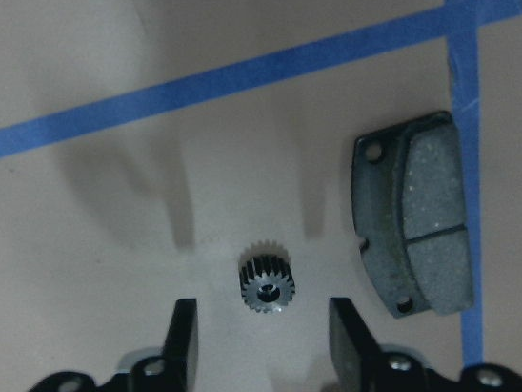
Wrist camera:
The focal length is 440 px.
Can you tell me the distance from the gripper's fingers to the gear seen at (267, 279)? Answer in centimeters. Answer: 1.9 centimetres
